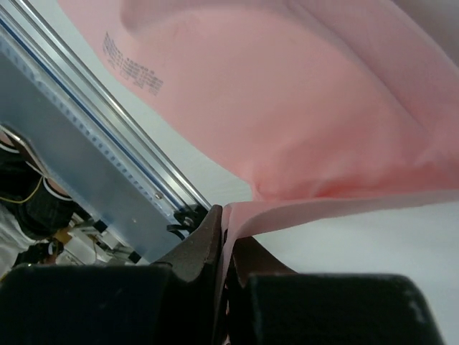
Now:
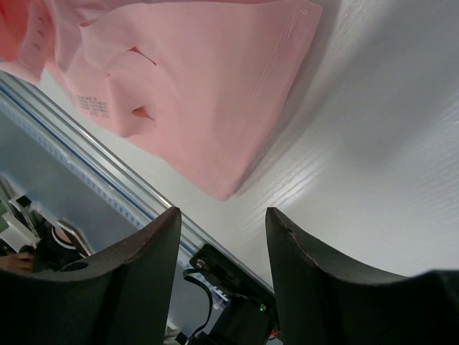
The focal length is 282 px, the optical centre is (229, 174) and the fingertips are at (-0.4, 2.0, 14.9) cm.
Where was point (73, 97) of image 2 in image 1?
[120, 58]
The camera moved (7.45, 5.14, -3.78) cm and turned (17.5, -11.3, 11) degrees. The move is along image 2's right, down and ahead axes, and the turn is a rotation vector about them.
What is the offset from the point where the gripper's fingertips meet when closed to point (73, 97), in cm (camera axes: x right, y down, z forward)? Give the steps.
Match in image 1: (120, 58)
Lens distortion: small
Without the rotation = (120, 58) rotated by (-17.5, 11.3, -11) degrees = (175, 168)
Shift in x = 175 - 73 = 102 px
Pixels from centre = 175 - 229 = -54 px
Depth = (focal length · move right - pixels from centre · move ahead) / shift = (282 · 7.45 - (-54) · (-3.78)) / 102 = (2100.9 - 204.12) / 102 = 1896.78 / 102 = 18.6 cm
Right of the camera ≈ -10.4 cm
Down from the camera ≈ -5.2 cm
Offset = (right, down, depth) - fingertips = (-10.4, -5.2, 18.6) - (-0.4, 2.0, 14.9) = (-10.0, -7.2, 3.7) cm
Between the fingers? no
